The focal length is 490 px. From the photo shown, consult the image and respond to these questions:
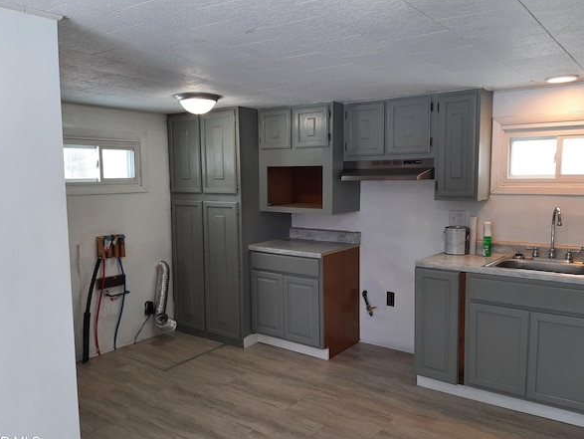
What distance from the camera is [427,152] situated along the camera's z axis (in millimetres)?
3677

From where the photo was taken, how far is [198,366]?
13.1 ft

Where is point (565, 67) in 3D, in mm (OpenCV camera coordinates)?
(1547, -861, 2785)

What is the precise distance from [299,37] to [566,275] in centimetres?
211

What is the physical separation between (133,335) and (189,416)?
1631mm

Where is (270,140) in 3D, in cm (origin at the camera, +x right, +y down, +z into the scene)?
(-19, -70, 435)

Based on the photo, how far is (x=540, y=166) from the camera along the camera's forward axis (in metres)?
3.59

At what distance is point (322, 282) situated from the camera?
399 cm

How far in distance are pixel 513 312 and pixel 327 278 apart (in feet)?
4.79

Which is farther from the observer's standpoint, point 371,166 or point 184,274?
point 184,274

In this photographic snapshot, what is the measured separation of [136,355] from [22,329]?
2.60m

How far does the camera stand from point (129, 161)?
4491 millimetres

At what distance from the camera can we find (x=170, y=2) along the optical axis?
170 cm

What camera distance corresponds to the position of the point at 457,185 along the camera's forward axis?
3546 mm

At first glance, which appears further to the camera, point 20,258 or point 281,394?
point 281,394

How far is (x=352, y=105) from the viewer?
4009 millimetres

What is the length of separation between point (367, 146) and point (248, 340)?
203 cm

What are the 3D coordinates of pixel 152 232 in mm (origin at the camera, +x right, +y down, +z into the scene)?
(-1335, 124, 4680)

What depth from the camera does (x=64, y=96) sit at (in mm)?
3596

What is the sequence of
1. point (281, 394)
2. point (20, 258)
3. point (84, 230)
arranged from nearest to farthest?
point (20, 258) → point (281, 394) → point (84, 230)

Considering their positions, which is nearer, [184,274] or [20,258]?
[20,258]

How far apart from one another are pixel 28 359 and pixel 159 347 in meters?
2.71

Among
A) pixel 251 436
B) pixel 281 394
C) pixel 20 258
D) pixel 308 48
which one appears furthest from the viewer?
pixel 281 394
